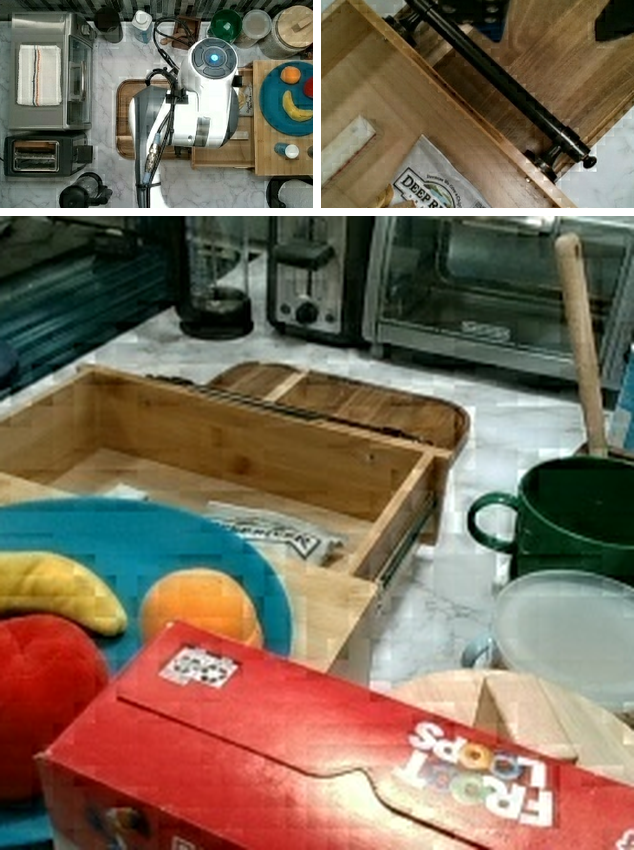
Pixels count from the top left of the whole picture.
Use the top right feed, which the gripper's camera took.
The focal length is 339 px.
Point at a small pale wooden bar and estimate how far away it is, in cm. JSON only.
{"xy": [331, 158], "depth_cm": 40.3}
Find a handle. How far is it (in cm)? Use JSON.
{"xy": [503, 87], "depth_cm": 38.2}
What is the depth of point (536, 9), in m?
0.465
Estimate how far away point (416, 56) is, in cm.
36.4
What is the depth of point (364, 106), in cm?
44.1
